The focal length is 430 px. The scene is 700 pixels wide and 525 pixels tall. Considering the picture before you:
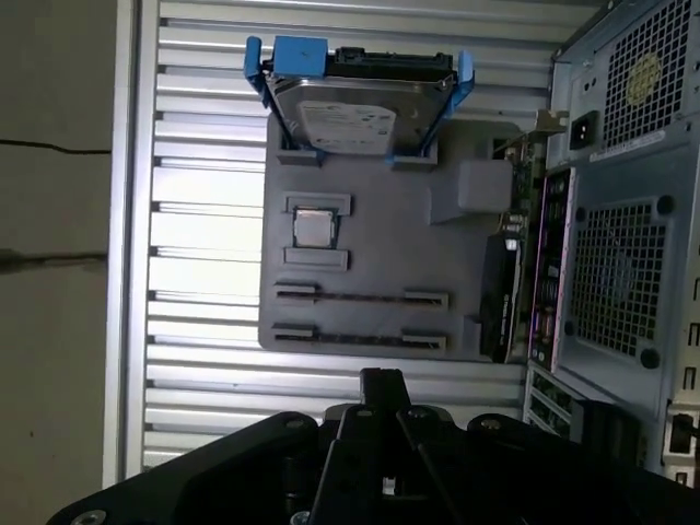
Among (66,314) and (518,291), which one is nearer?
(518,291)

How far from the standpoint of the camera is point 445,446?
0.309ft

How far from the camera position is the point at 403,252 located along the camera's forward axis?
37.1cm

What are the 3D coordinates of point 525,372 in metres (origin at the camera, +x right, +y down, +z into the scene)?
(0.156, 0.093, 0.384)

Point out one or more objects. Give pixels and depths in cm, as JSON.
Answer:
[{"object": "gray tray", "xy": [377, 235], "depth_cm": 37.0}, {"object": "slatted table", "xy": [207, 383], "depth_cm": 38.5}]

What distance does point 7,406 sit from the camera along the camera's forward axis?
1.217 metres

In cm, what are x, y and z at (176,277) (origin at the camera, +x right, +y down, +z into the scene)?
(-15.4, 0.8, 38.0)

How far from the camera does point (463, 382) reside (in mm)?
384

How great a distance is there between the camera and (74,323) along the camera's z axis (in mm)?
1203

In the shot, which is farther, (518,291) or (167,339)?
(167,339)

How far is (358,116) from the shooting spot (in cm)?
26.8

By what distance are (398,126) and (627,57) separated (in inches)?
6.42

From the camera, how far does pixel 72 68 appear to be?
1168mm

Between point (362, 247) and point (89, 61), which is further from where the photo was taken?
point (89, 61)

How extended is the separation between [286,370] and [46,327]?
1148 mm

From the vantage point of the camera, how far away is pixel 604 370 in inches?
10.50

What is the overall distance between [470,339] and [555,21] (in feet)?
0.930

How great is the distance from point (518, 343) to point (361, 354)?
14.1 cm
